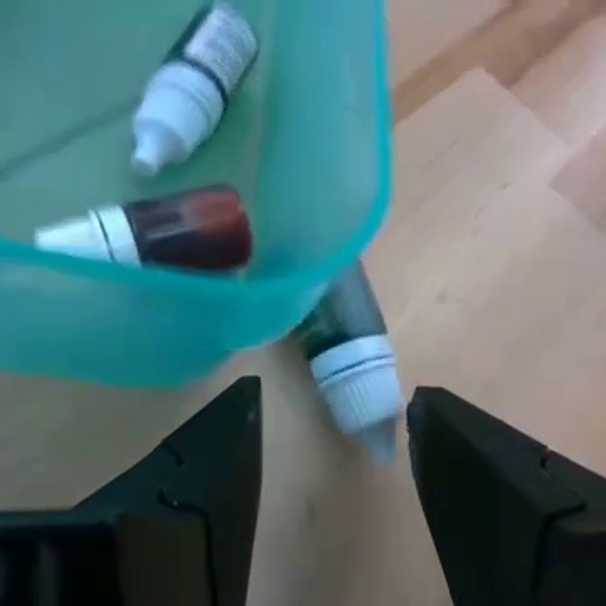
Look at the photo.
what correction lines the end effector up with the dark green food coloring bottle at pixel (349, 344)? horizontal and vertical
[cm] Number only. Use signs: + is left and up.
Answer:
-0.2, 1.0
Camera frame question: should the TCP go up or down to point at the teal tray at pixel (88, 320)?
Answer:
up
How far must I push the gripper forward so the fingertips line up with the dark green food coloring bottle at pixel (349, 344)? [cm] Number only.
Answer:
0.6
